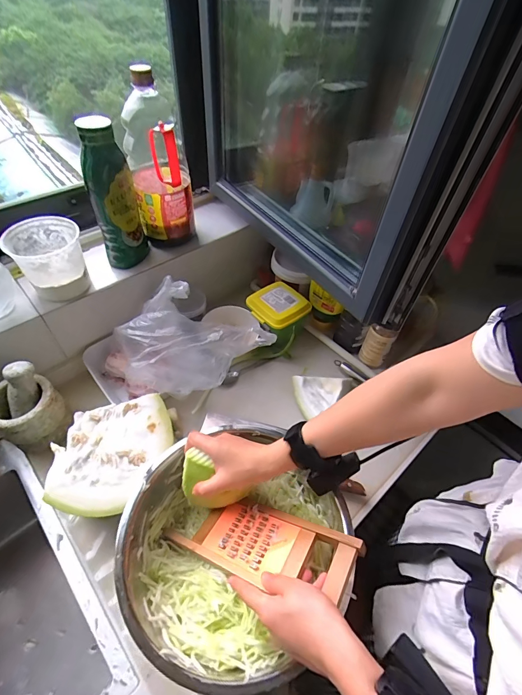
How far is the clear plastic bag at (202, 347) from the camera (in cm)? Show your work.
Opposite edges: (110, 365), (275, 336)
Actual span ~ 30.5 cm
Apparent span = sqrt((275 - 110)**2 + (365 - 336)**2) = 168 px
Focal length ~ 340 px
Distance = focal length * actual span / apparent span = 340 * 30.5 / 168 = 61.7 cm
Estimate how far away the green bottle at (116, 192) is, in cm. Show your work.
Opposite edges: (88, 115), (132, 267)
Actual span ~ 28.7 cm
Apparent span = sqrt((132 - 88)**2 + (267 - 115)**2) = 158 px
Distance = focal length * actual span / apparent span = 340 * 28.7 / 158 = 61.8 cm
